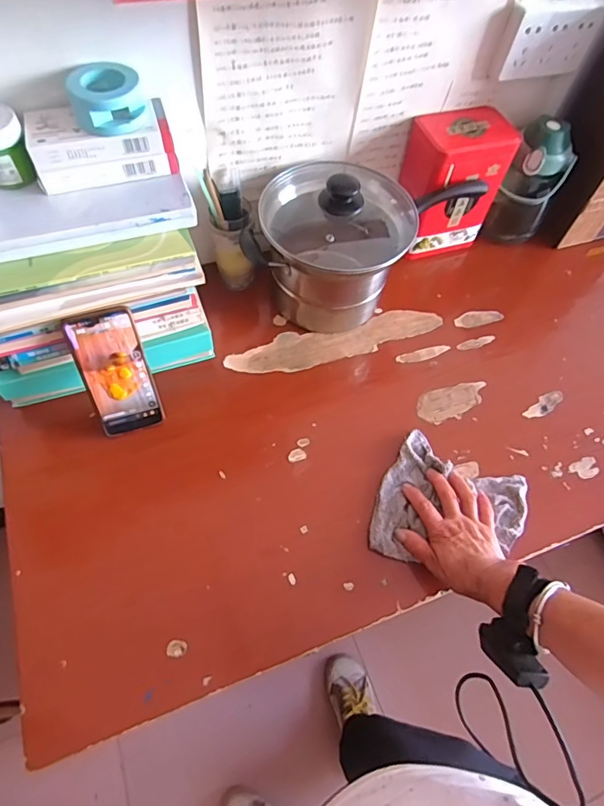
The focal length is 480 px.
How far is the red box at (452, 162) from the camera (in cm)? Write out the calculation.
Opposite edges: (458, 109), (457, 250)
Physical size parallel to the image plane ~ 22.9 cm
Size in the image = sqrt((458 - 457)**2 + (250 - 109)**2) = 141 px
Distance from the camera = focal length * physical size / size in the image = 480 * 22.9 / 141 = 78.0 cm
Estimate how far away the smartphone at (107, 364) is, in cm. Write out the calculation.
Opposite edges: (94, 312), (133, 430)
Physical size parallel to the image plane ~ 15.3 cm
Size in the image = sqrt((133 - 94)**2 + (430 - 312)**2) = 124 px
Distance from the camera = focal length * physical size / size in the image = 480 * 15.3 / 124 = 59.2 cm
